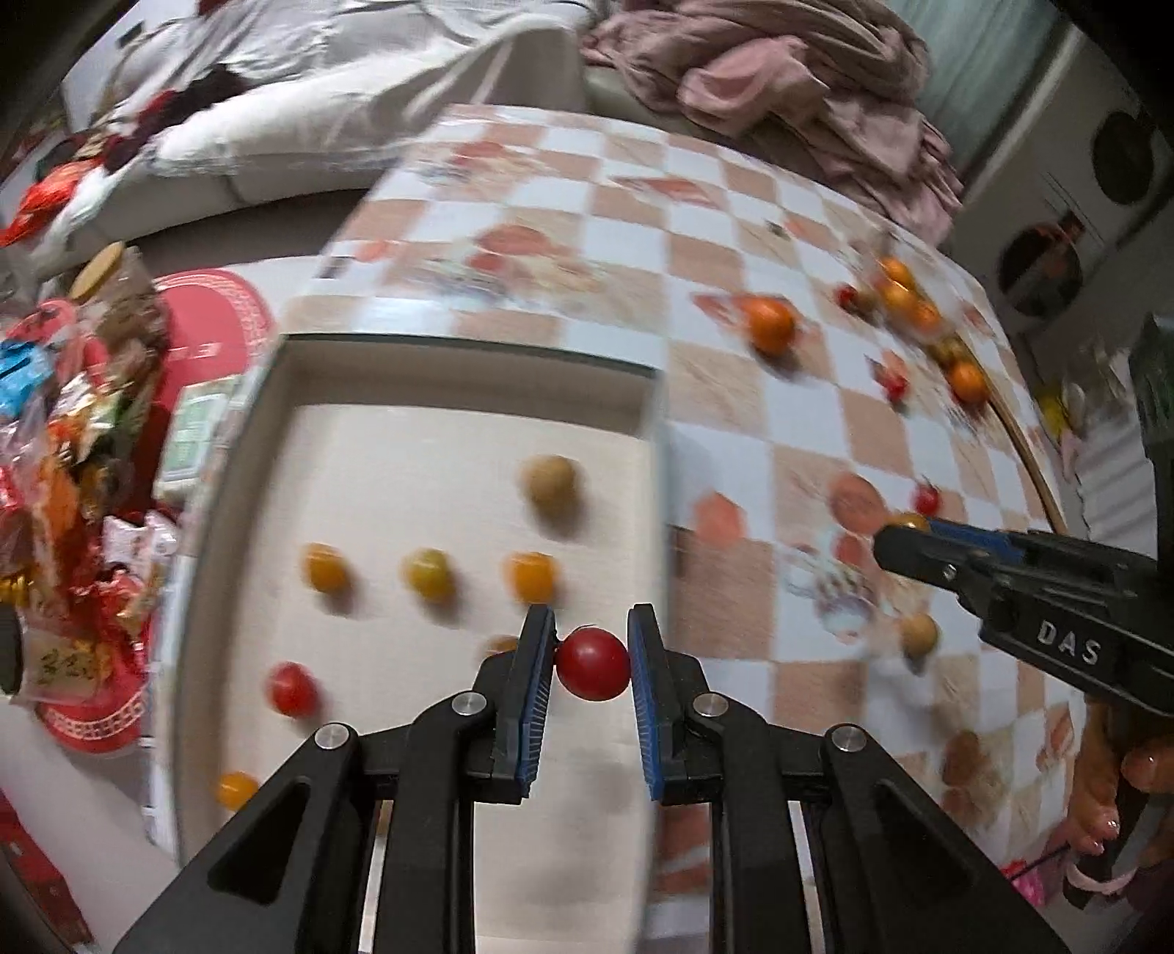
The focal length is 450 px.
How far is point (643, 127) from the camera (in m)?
0.395
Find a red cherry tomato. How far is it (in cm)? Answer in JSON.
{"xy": [593, 664], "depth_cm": 11.3}
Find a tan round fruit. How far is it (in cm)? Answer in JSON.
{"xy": [548, 478], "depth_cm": 19.6}
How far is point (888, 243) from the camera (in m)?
0.333
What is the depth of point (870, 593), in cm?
23.0
